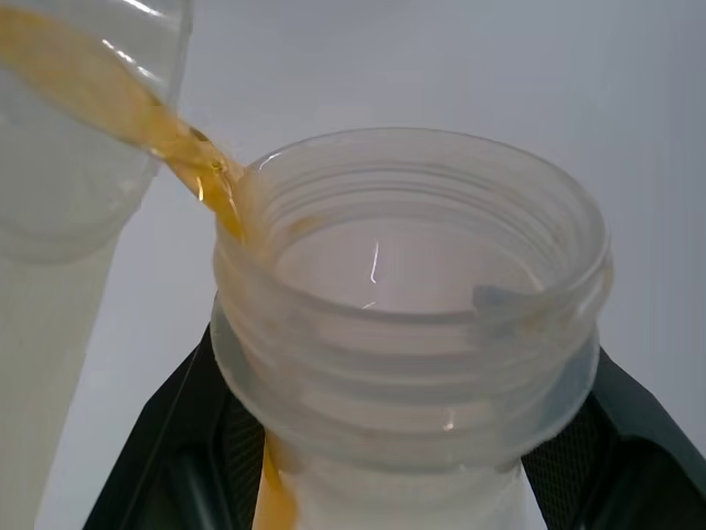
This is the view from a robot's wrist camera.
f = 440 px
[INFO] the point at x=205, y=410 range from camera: 6.2 centimeters
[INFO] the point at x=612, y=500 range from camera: 6.4 centimeters
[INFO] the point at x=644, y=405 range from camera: 6.5 centimeters
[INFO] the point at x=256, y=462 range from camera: 7.2 centimeters
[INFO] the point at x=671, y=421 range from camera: 6.4 centimeters
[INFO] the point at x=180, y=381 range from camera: 6.7 centimeters
